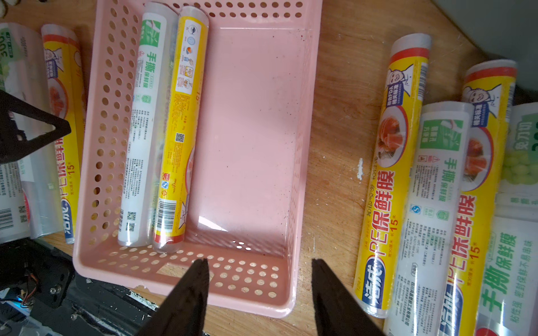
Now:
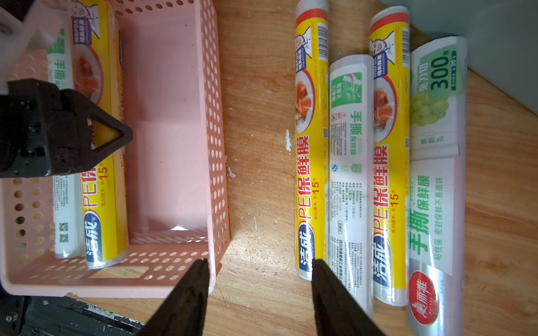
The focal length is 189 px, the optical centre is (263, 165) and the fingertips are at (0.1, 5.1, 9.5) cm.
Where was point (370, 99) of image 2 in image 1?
[466, 148]
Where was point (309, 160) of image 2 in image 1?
[391, 197]
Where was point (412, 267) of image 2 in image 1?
[479, 322]
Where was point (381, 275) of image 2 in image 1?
[447, 324]
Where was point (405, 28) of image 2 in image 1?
[513, 83]
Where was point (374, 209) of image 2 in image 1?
[450, 258]
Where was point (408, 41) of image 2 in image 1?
[512, 97]
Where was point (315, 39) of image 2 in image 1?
[417, 77]
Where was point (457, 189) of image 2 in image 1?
out of view
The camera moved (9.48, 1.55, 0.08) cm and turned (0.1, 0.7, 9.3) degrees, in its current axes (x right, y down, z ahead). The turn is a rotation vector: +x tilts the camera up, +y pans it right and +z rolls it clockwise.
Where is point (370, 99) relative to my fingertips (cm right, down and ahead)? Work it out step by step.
Match in image 1: (466, 148)
Lens distortion: small
With the camera's turn undone = (466, 148) rotated by (-0.1, -0.7, -9.3) degrees = (456, 117)
Parallax in x = 456 - 370 = 86 px
Pixels from centre = 456 - 263 = 193 px
Depth = (focal length * move right - pixels from centre * move ahead) / parallax = (189 * 9.48 - 193 * 0.08) / 86 = (1791.72 - 15.44) / 86 = 1776.28 / 86 = 20.7 cm
Right of the camera ≈ 11.8 cm
Down from the camera ≈ -6.7 cm
Offset = (right, down, depth) - fingertips = (11.8, -6.7, 20.7) - (0.1, 5.1, 9.5) = (11.7, -11.8, 11.2) cm
Between the fingers? no
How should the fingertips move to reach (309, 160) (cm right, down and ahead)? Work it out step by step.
Match in image 1: (391, 197)
Lens distortion: small
With the camera's turn undone = (391, 197) rotated by (-0.1, -0.7, -9.3) degrees = (391, 176)
Parallax in x = 391 - 309 = 82 px
Pixels from centre = 391 - 263 = 128 px
Depth = (focal length * move right - pixels from centre * move ahead) / parallax = (189 * 9.48 - 128 * 0.08) / 82 = (1791.72 - 10.24) / 82 = 1781.48 / 82 = 21.7 cm
Right of the camera = (x - centre x) * depth / focal length = (309 - 263) * 21.7 / 189 = 5.3 cm
Down from the camera = (y - centre y) * depth / focal length = (160 - 165) * 21.7 / 189 = -0.6 cm
Offset = (right, down, depth) - fingertips = (5.3, -0.6, 21.7) - (0.1, 5.1, 9.5) = (5.2, -5.7, 12.2) cm
Between the fingers? no
